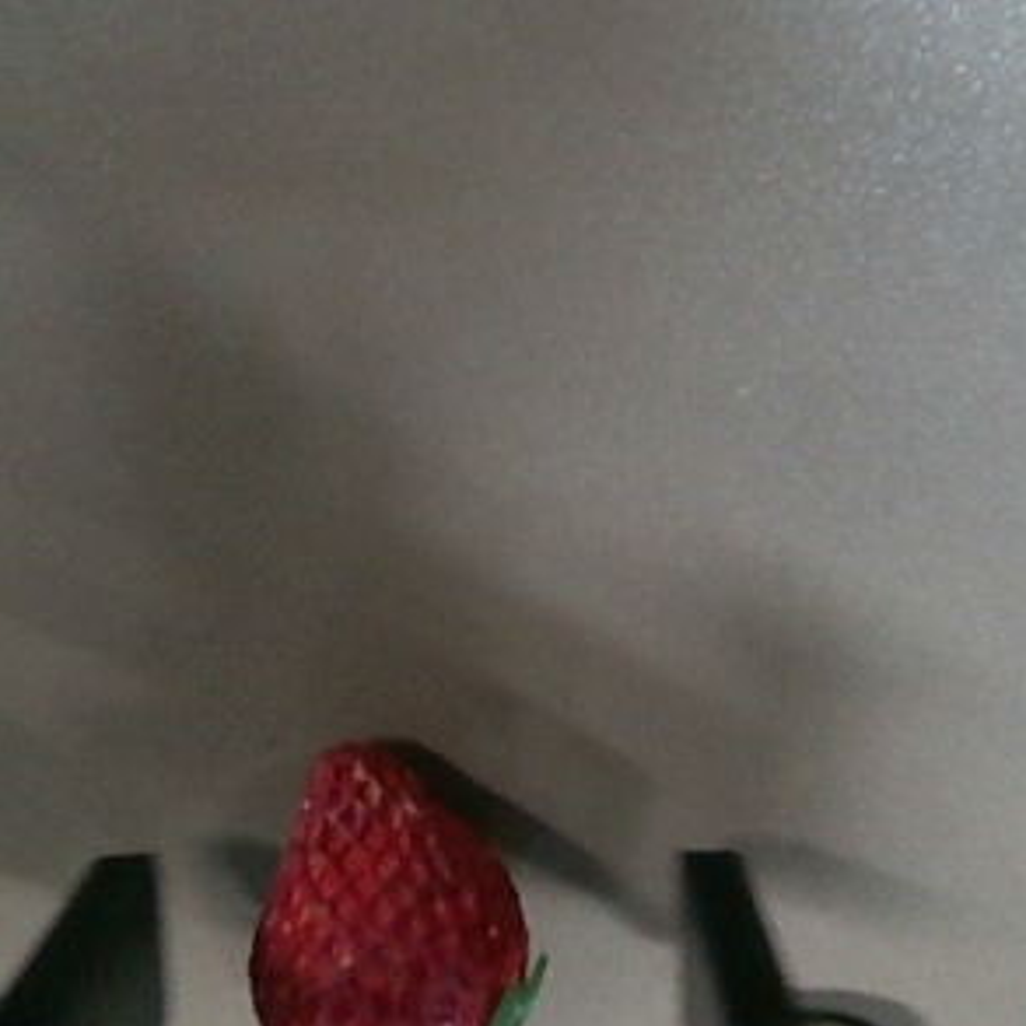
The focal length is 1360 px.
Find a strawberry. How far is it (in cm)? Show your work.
Location: (397, 975)
Endpoints: (271, 898), (533, 987)
Span in pixels = sqrt((533 - 271)^2 + (987 - 898)^2) = 277 px
Actual span ≈ 3.0 cm
Distance from the camera = focal length * actual span / span in pixels = 1360 * 3.0 / 277 = 14.7 cm
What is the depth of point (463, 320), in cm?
13.2
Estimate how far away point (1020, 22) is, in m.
0.120
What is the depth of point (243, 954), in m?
0.163
